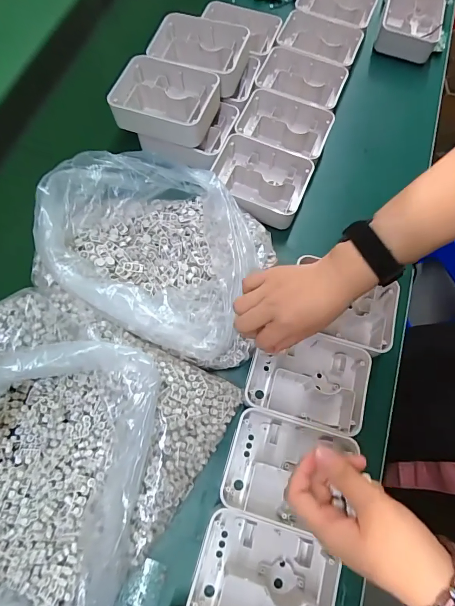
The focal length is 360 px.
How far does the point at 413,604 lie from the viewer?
21.7 centimetres

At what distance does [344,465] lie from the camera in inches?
10.18

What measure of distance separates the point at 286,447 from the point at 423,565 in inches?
7.42

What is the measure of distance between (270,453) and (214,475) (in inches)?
2.56

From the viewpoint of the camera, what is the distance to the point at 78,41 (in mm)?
665

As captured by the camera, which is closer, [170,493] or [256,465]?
[170,493]

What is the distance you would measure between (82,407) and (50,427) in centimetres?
4.1

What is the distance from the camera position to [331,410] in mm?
420

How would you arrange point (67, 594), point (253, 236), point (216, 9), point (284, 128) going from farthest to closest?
point (216, 9), point (284, 128), point (253, 236), point (67, 594)

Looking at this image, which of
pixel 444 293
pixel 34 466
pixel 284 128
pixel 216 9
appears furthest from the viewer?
pixel 444 293

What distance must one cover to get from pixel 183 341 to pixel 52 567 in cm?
23.8

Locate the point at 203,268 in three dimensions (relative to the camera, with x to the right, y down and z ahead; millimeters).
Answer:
(-29, -42, 441)

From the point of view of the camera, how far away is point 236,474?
0.392m

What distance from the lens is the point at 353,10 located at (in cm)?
61.1

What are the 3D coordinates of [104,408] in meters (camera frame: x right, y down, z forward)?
(-0.128, 0.109, 0.375)

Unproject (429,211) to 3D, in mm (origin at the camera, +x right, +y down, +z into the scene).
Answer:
(179, -81, 321)

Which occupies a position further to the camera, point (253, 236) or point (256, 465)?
point (253, 236)

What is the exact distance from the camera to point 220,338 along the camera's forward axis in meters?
0.387

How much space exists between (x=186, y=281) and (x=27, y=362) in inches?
7.59

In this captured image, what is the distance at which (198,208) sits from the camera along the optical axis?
482mm

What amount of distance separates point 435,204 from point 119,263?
344 millimetres

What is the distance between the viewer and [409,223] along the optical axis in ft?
1.066

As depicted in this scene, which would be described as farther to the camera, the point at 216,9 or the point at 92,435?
the point at 216,9
